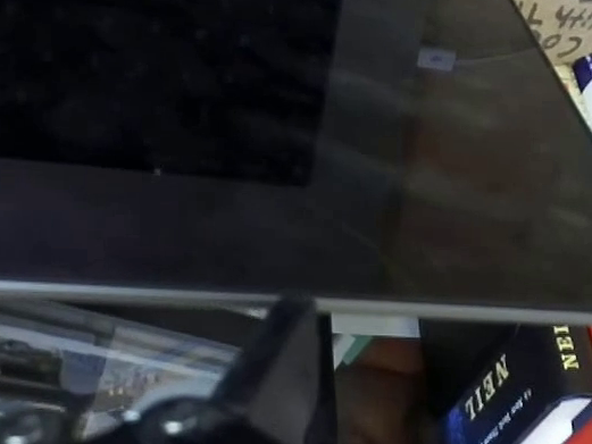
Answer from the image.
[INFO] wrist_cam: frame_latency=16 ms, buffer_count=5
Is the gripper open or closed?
Can't tell; it isn't clearly visible.

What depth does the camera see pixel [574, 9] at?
39.4 cm

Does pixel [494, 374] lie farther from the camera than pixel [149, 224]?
yes

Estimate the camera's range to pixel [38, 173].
17.3 cm

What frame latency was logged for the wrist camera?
The logged frame latency was 16 ms.

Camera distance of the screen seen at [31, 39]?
21.2 cm

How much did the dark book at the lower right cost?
Can't tell from the photo.

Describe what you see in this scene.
A large, dark, glossy flat panel with a thin pale edge fills most of the view. Below it are a blurry dark shape, some shiny items at the left, and a dark book with gold and white lettering at the right. Part of a tan surface with handwriting shows in the top right corner.

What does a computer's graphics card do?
It processes and produces the images that are sent to the display.

